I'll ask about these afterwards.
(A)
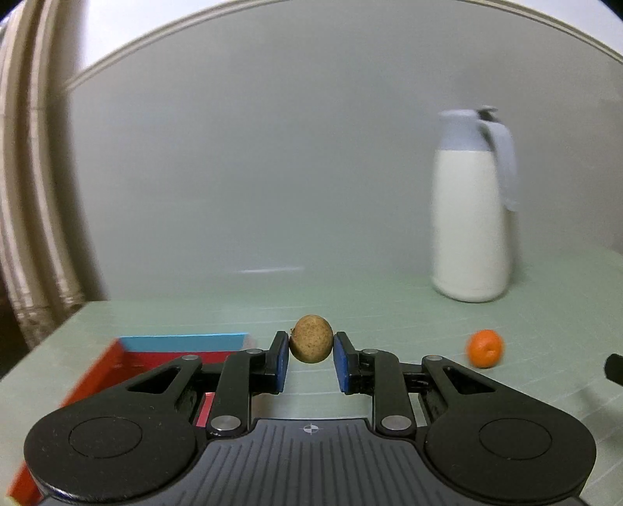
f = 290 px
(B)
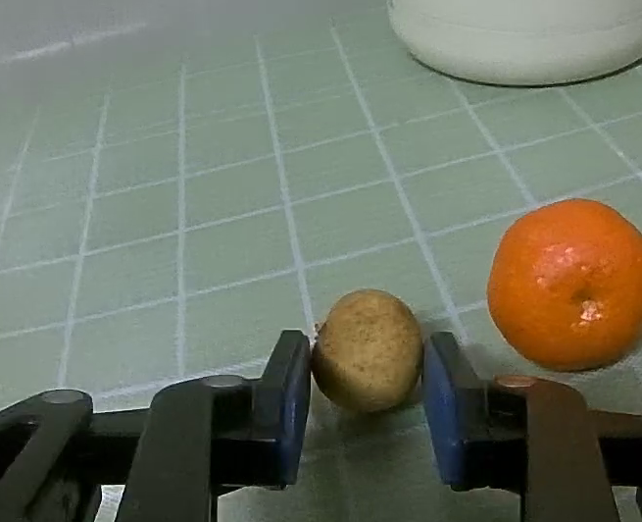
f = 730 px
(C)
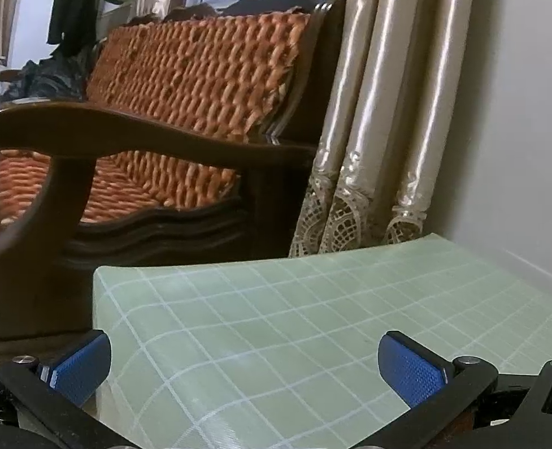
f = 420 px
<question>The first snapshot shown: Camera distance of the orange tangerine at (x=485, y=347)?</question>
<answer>about 232 millimetres</answer>
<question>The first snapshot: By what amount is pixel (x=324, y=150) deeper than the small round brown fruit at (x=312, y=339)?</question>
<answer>about 286 millimetres</answer>
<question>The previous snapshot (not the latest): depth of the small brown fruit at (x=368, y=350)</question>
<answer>about 144 millimetres</answer>
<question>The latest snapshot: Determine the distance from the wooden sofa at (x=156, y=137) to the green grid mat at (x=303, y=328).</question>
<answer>about 374 millimetres</answer>
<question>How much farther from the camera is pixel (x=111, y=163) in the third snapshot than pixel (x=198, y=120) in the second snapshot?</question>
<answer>963 millimetres</answer>
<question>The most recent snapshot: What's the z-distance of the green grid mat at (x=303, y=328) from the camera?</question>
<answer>about 301 millimetres</answer>
